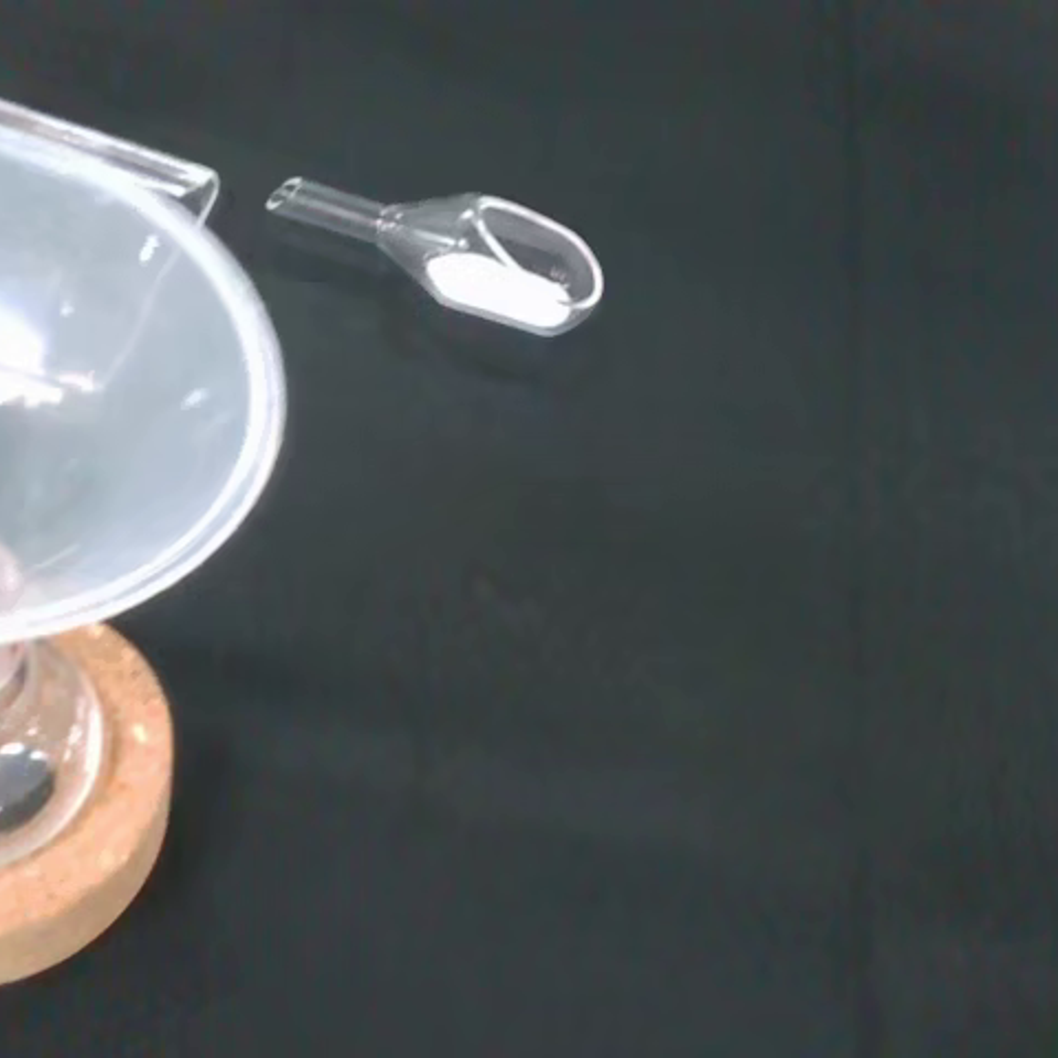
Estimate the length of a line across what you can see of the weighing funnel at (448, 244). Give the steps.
Physical size ~ 10.9 cm
Edges: (277, 187), (599, 295)
Apparent size = sqrt((599 - 277)**2 + (295 - 187)**2) = 340 px
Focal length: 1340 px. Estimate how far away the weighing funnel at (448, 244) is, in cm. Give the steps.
Distance = focal length * physical size / apparent size = 1340 * 10.9 / 340 = 43.0 cm
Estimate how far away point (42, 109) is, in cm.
42.9
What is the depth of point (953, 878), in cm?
35.7
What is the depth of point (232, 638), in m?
0.344
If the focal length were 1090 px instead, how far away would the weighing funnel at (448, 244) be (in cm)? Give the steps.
Distance = focal length * physical size / apparent size = 1090 * 10.9 / 340 = 34.9 cm
